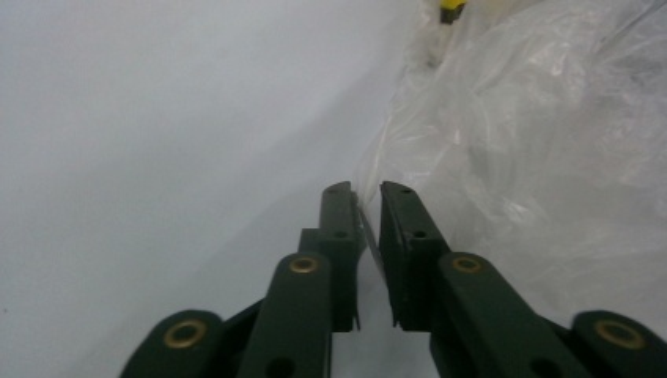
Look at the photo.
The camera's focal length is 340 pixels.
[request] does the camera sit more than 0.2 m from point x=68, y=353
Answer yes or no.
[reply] No.
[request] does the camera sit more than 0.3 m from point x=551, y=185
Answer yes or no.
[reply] No.
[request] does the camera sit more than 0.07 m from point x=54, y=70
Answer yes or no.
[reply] Yes.
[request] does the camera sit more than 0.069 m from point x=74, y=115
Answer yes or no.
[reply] Yes.
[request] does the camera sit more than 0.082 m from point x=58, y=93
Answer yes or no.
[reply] Yes.
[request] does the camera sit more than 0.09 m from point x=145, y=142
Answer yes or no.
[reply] Yes.
